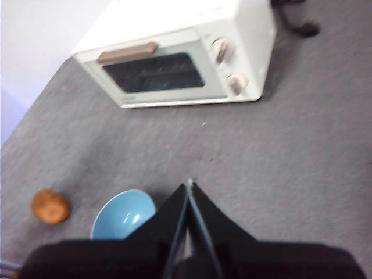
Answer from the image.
[INFO] end-effector offset to the blue bowl seen at (123, 214) (millimeters; use signs: + is left and down and forward): (120, 226, 276)
